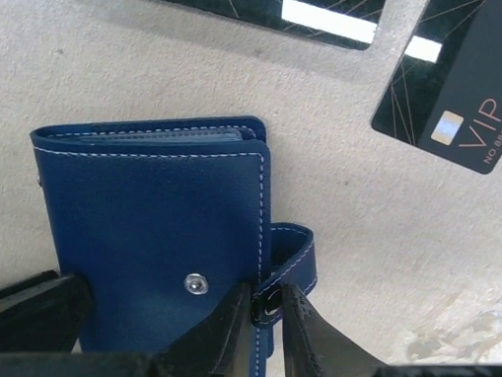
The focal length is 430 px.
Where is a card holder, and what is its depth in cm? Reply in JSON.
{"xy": [156, 186], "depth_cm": 13.9}
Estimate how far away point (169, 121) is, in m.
0.143
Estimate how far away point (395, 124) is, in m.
0.153
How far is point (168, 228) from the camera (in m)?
0.145
